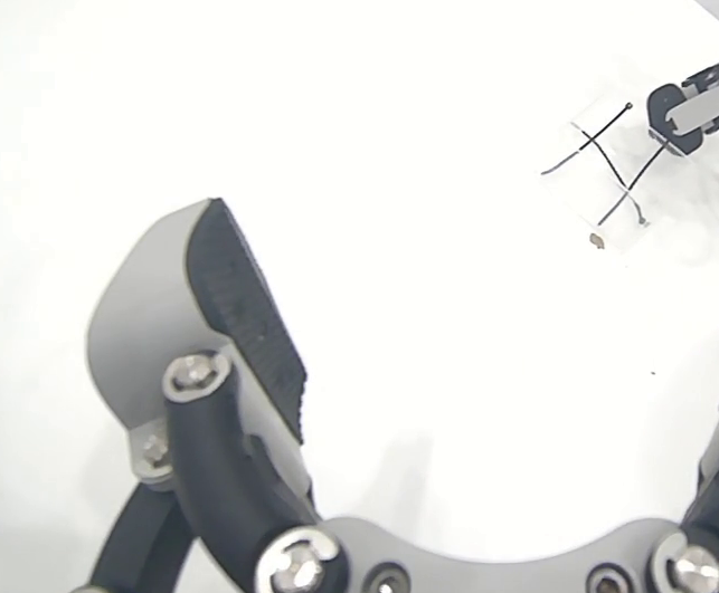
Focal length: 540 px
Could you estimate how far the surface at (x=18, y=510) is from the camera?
8.3 inches

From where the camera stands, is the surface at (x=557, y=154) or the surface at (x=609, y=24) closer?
the surface at (x=557, y=154)

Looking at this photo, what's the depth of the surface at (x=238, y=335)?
3.7 inches

